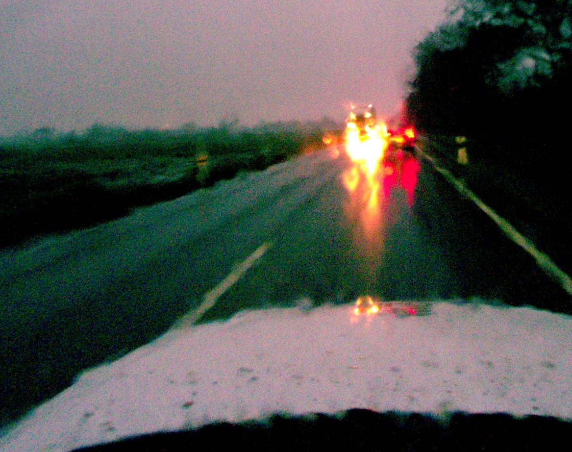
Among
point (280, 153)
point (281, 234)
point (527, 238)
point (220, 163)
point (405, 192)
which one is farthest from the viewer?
point (280, 153)

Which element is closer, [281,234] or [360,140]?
[281,234]

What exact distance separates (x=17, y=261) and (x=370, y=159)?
17.1 metres

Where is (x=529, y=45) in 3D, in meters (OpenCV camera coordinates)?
(11.80, -8.47, 20.35)

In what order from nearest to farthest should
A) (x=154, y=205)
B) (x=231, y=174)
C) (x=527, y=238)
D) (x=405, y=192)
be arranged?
(x=527, y=238), (x=154, y=205), (x=231, y=174), (x=405, y=192)

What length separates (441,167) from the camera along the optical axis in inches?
629

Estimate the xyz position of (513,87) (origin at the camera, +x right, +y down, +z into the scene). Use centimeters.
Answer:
(1433, -831, 2714)

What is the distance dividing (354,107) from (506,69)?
29.0m

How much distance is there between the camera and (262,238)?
680cm

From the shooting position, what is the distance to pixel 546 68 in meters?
24.0

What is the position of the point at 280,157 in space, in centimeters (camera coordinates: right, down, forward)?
(-25, -392, 2795)

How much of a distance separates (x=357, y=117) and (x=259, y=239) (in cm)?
5064

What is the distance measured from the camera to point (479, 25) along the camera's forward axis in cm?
2004

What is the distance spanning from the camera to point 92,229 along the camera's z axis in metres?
9.07

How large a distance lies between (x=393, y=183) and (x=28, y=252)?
16.9m

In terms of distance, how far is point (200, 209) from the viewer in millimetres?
15897

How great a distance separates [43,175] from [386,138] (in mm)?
31964

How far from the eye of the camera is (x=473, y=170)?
16.1 metres

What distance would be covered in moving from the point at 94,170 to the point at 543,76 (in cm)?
3480

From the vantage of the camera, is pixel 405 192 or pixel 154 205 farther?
pixel 405 192

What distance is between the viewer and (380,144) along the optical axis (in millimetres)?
22157

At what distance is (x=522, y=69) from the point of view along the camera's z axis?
30.5m

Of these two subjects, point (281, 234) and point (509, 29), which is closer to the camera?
point (281, 234)
